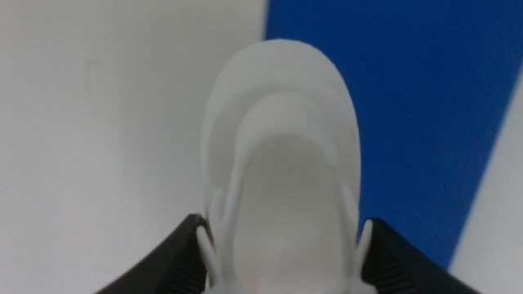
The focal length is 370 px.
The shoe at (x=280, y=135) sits 4 cm from the gripper's fingertips.
